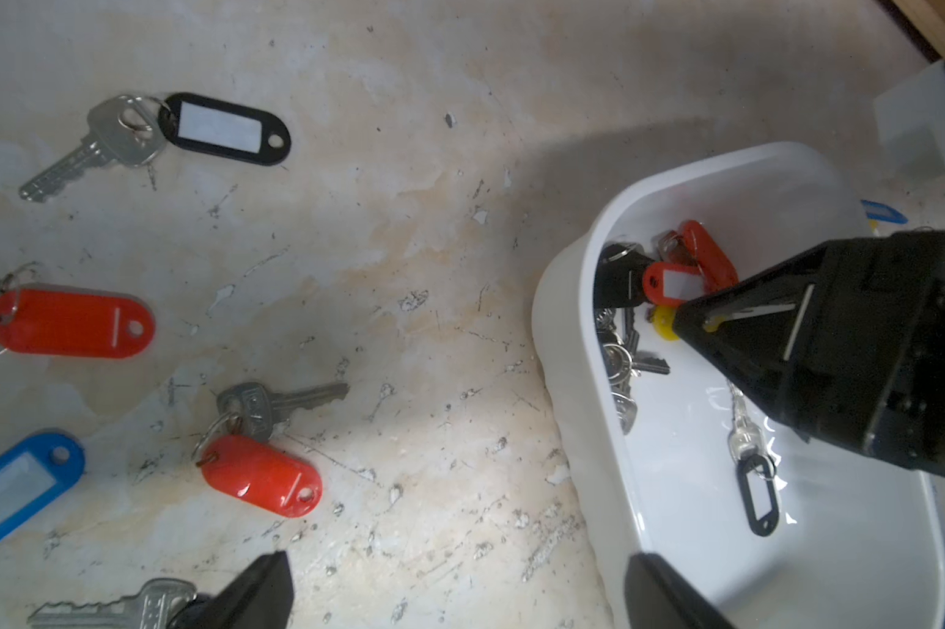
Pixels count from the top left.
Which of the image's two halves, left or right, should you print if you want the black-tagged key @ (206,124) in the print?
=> Left
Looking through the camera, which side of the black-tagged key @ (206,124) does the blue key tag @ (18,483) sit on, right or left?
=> Left
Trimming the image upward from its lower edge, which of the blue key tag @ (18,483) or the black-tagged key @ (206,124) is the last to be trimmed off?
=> The black-tagged key
